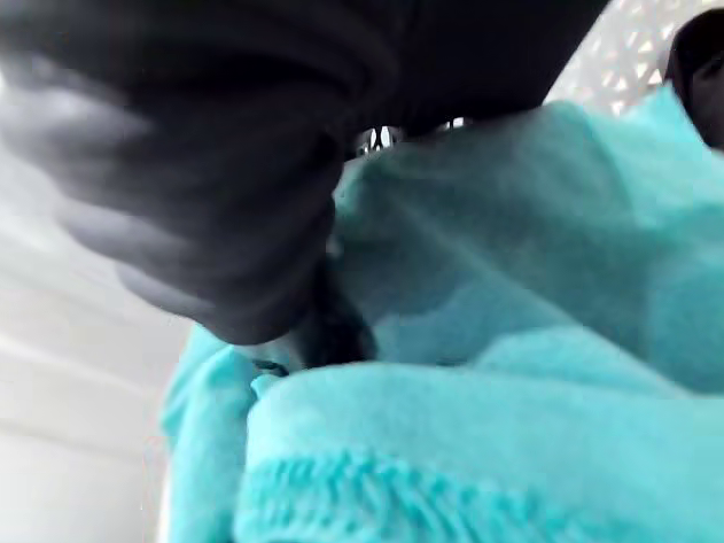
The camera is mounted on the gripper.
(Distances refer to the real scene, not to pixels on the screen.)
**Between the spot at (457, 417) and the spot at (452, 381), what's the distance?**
0.8 cm.

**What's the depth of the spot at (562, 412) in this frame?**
6.8 cm.

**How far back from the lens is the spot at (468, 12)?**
7.0 cm.

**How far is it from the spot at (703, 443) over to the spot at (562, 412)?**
2.3 cm.

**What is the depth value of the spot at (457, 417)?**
6.8 cm.

